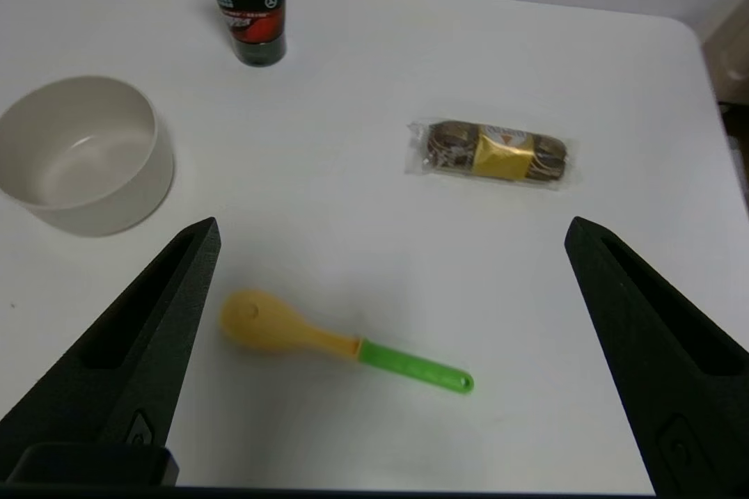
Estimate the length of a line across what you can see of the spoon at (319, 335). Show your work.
Physical span ~ 16.6 cm
Edge pixels: (221, 311), (467, 372)
Apparent span = sqrt((467 - 221)**2 + (372 - 311)**2) = 253 px
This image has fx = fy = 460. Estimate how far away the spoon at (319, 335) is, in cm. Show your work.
Depth = focal length * physical span / apparent span = 460 * 16.6 / 253 = 30.2 cm
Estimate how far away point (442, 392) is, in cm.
29.4
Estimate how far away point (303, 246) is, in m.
0.34
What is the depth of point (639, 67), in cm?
43.3
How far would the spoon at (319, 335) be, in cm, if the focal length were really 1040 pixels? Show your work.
Depth = focal length * physical span / apparent span = 1040 * 16.6 / 253 = 68.2 cm
